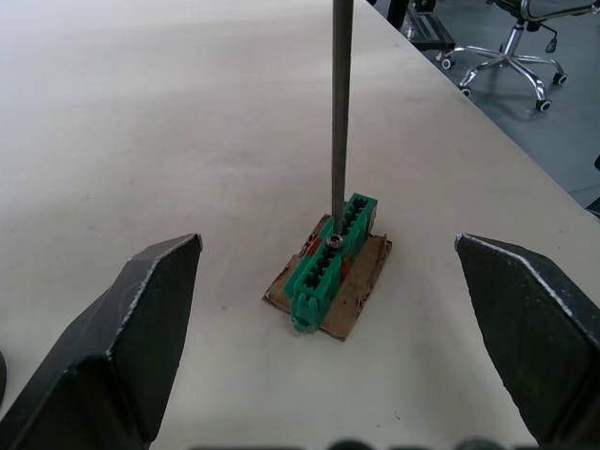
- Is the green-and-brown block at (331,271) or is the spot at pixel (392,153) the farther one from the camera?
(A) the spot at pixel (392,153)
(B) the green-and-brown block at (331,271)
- A
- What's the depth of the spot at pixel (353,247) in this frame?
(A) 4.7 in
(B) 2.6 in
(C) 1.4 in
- A
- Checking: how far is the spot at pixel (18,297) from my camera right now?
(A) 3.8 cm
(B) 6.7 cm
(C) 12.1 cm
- C
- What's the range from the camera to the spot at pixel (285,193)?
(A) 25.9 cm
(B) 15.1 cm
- B
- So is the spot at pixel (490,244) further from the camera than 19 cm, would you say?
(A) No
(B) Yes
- A
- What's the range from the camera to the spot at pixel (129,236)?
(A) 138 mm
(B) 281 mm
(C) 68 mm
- A
